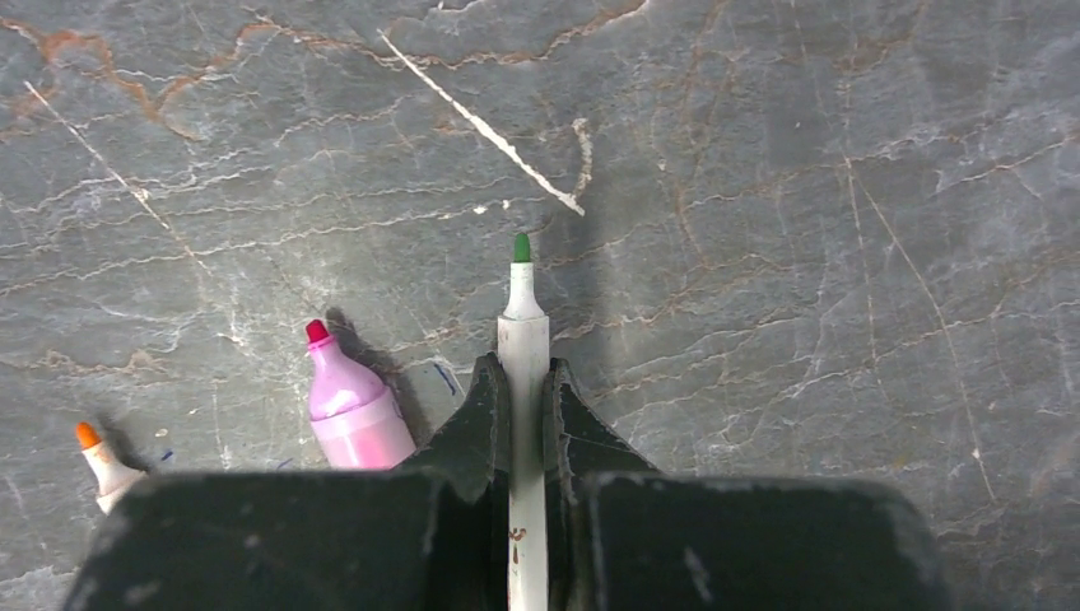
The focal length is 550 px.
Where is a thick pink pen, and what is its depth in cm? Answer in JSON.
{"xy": [358, 425], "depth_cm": 14.7}
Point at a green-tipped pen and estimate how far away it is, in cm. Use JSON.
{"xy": [522, 257], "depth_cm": 13.6}
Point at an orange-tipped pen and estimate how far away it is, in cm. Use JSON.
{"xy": [88, 438], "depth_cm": 15.4}
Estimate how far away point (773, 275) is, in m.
0.157
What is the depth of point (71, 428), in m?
0.158
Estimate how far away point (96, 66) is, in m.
0.137
